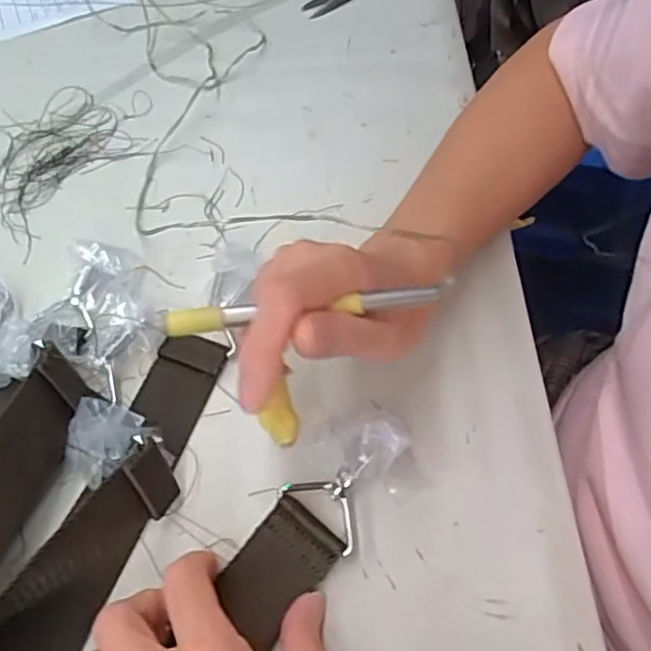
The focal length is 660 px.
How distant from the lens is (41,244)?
17.45 inches

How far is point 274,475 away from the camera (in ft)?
1.174

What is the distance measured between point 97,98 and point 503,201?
0.338 meters

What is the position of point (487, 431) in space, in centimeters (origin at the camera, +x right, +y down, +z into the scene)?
(8.6, 5.6, 37.6)

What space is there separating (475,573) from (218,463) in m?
0.139

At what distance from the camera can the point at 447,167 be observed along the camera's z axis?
0.408 metres

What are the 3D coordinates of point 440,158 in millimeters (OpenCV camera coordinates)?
(71, -105, 419)

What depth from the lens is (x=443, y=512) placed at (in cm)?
35.1

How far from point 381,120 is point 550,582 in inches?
13.16

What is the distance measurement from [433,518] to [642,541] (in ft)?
0.331

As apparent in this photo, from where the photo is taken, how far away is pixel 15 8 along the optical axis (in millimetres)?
598

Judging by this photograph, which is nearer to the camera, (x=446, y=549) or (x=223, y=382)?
(x=446, y=549)

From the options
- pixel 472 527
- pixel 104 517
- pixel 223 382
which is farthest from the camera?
pixel 223 382

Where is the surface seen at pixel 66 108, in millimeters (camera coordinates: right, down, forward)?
(-213, -179, 517)

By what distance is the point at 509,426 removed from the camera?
377mm

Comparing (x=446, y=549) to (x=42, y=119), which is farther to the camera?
(x=42, y=119)

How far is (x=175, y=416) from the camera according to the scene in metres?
0.375

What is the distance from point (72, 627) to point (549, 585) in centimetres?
22.7

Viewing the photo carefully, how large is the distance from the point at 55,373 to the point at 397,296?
18.2cm

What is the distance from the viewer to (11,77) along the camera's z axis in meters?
0.538

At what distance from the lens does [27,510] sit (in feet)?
1.098

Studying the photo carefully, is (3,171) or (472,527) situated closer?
(472,527)

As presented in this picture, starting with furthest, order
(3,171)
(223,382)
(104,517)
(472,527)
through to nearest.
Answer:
(3,171) → (223,382) → (472,527) → (104,517)
